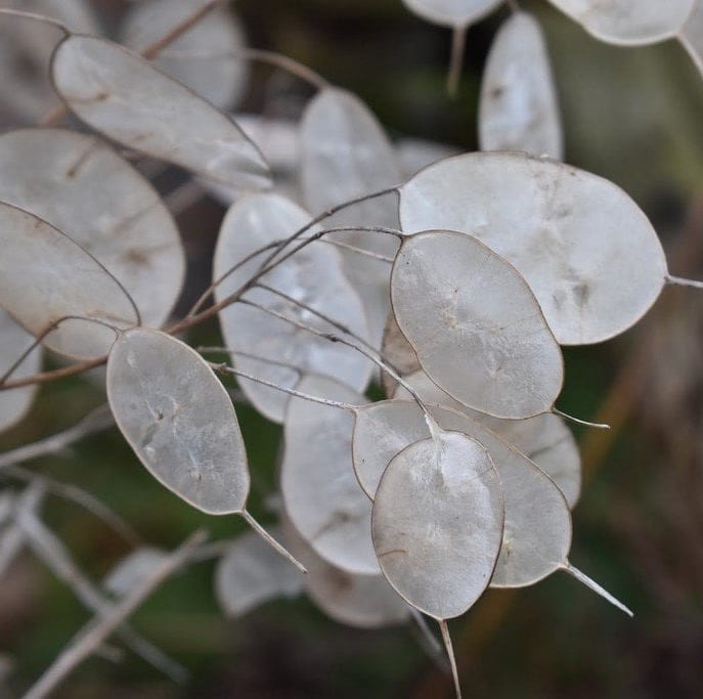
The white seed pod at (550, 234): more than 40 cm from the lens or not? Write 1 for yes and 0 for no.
0
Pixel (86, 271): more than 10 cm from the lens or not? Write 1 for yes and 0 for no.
1
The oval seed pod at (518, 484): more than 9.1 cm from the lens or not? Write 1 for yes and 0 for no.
1
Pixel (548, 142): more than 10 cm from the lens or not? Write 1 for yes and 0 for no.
1
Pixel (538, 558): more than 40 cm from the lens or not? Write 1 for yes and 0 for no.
0
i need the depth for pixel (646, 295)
Maybe 22.1 cm.
